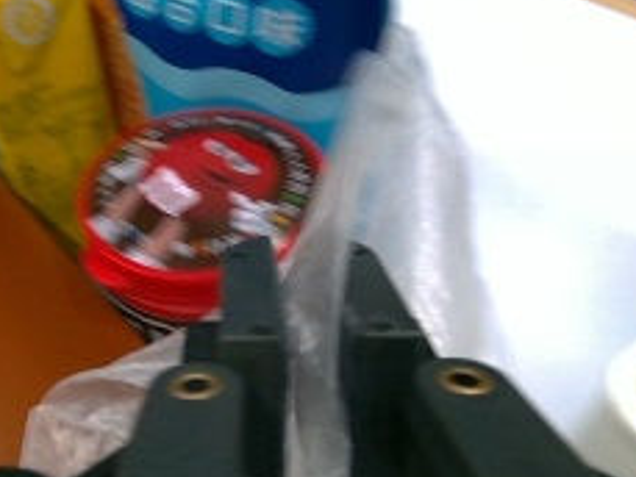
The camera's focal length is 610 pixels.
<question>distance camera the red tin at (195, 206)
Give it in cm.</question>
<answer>14.2 cm.</answer>
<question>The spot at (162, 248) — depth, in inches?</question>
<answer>5.3 in.</answer>
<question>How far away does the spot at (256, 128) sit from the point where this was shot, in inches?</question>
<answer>6.4 in.</answer>
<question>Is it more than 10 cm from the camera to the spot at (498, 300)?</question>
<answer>Yes.</answer>
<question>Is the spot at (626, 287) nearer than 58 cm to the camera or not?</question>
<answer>Yes.</answer>
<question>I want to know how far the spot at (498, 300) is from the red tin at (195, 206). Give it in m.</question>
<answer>0.130 m.</answer>
